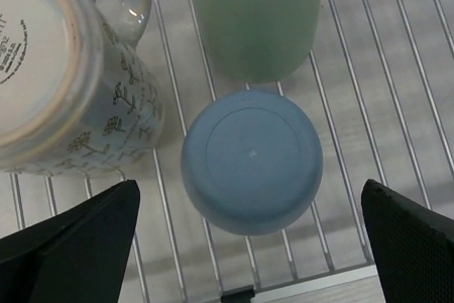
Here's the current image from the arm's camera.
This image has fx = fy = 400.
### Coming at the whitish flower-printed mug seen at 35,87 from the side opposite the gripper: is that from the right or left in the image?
left

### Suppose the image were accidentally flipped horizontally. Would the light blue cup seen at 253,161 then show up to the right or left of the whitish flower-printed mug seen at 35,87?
left

